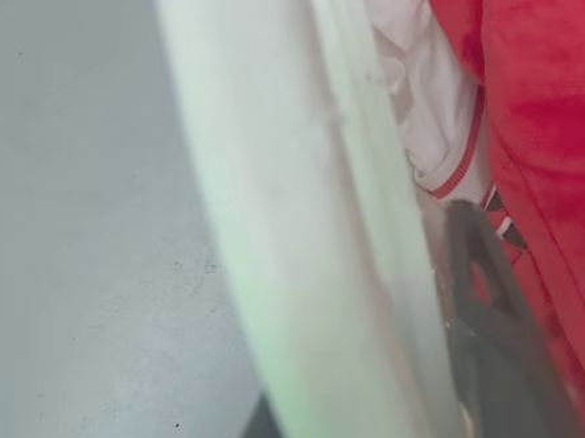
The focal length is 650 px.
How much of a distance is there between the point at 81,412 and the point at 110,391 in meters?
0.021

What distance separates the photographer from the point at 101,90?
40.8 centimetres

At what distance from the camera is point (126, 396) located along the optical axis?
42.0 centimetres

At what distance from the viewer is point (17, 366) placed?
42.7 cm

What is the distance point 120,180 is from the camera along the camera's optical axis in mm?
409

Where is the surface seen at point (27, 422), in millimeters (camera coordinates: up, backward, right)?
(-120, -429, -153)

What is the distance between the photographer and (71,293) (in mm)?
419

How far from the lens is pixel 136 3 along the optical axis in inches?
15.86

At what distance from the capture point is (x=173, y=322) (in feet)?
1.353

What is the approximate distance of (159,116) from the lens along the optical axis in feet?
1.327

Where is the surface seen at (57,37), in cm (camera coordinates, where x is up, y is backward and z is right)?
(10.8, -40.9, -13.5)

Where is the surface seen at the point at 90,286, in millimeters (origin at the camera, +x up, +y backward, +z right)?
(-39, -417, -115)

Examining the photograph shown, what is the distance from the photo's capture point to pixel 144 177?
407 millimetres
